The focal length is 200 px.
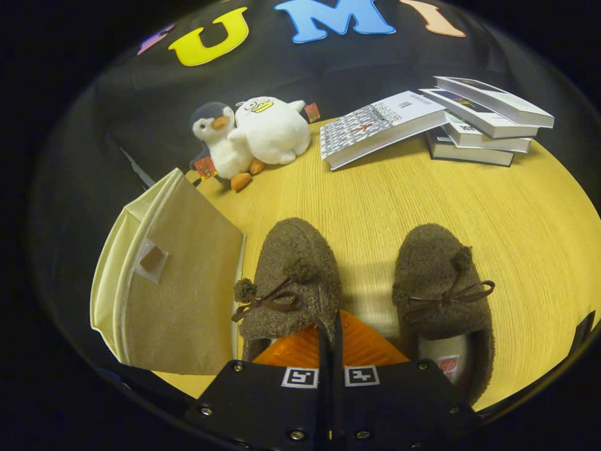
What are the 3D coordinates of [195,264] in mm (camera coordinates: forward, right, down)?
(223, -130, 52)

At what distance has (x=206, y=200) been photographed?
27.1 centimetres

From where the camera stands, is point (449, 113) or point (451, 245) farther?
point (449, 113)

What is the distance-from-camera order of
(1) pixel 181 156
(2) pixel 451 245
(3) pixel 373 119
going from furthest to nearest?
(1) pixel 181 156
(3) pixel 373 119
(2) pixel 451 245

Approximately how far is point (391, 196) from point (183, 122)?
2.790 feet

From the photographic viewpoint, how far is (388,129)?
0.929 ft

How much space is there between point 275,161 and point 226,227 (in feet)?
0.71

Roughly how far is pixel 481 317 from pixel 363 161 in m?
0.34

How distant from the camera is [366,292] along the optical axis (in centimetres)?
22.1

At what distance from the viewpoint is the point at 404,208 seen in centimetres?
26.3

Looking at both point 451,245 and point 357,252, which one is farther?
point 357,252

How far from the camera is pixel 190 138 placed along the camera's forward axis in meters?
0.71

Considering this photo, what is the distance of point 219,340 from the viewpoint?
21.0 cm

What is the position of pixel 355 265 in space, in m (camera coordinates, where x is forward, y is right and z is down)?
(0.245, 0.068, 0.058)

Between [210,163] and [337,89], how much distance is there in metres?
0.51

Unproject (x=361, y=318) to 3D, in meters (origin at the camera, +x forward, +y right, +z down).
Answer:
(0.204, 0.067, 0.122)

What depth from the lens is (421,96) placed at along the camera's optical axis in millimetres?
286

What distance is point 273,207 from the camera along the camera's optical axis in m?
0.37

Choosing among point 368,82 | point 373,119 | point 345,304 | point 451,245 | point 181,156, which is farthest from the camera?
point 181,156

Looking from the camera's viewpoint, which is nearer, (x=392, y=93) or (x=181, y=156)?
(x=392, y=93)

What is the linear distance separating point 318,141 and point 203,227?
1.151 ft

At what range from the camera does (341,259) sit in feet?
0.85

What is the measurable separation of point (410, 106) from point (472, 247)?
308mm
